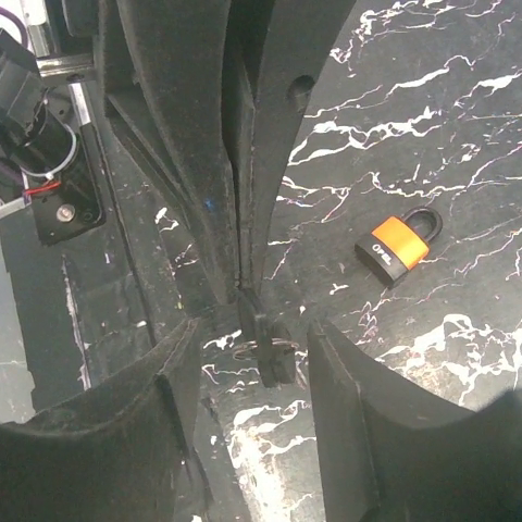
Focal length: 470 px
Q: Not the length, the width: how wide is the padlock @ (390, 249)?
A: 4.2 centimetres
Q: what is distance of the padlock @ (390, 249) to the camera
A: 37.5 centimetres
